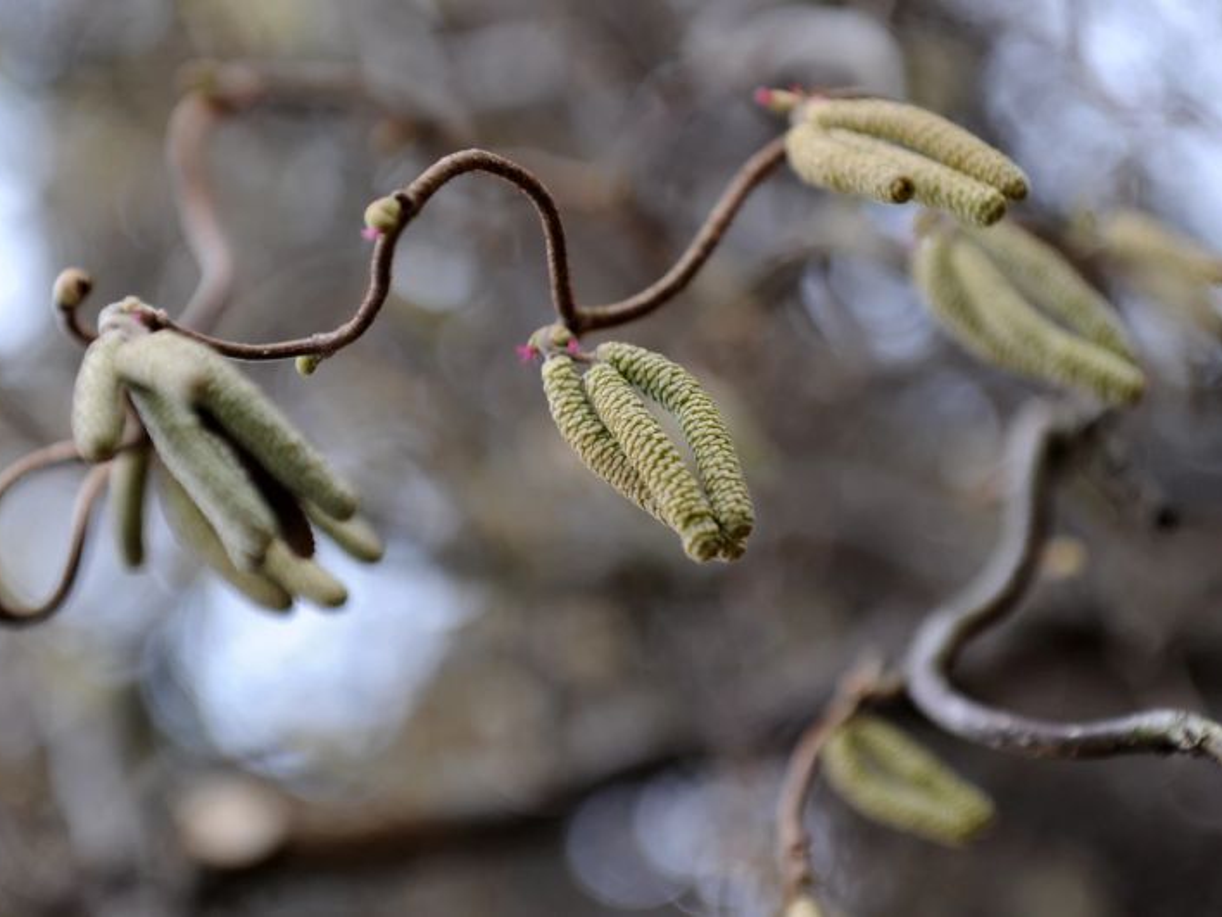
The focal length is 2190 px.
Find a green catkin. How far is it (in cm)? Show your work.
Position in the image: (240, 415)
Endpoints: (142, 339), (354, 508)
Apparent span = √((354 - 142)² + (508 - 339)²) = 271 px
Physical span ≈ 2.7 cm
Depth = focal length × physical span / apparent span = 2190 × 2.7 / 271 = 21.8 cm
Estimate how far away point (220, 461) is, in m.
0.216
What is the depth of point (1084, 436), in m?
0.331
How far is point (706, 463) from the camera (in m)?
0.210
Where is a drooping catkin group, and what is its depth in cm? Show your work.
Position in the image: (214, 463)
Endpoints: (90, 346), (346, 594)
Apparent span = √((346 - 90)² + (594 - 346)²) = 356 px
Physical span ≈ 3.5 cm
Depth = focal length × physical span / apparent span = 2190 × 3.5 / 356 = 21.5 cm
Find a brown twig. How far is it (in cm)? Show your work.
Position in the image: (556, 254)
Endpoints: (163, 327), (784, 156)
Apparent span = √((784 - 163)² + (327 - 156)²) = 644 px
Physical span ≈ 6.6 cm
Depth = focal length × physical span / apparent span = 2190 × 6.6 / 644 = 22.4 cm
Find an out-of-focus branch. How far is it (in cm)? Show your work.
Position in the image: (808, 767)
Endpoints: (782, 898), (865, 660)
Apparent span = √((865 - 782)² + (898 - 660)²) = 252 px
Physical span ≈ 3.3 cm
Depth = focal length × physical span / apparent span = 2190 × 3.3 / 252 = 28.7 cm
